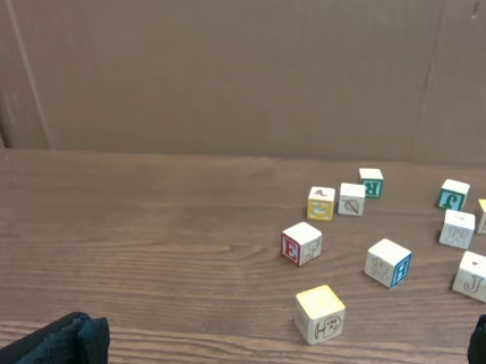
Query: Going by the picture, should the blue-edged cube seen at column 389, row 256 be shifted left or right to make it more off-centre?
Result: right
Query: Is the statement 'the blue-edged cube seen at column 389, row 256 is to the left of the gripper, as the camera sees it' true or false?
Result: false
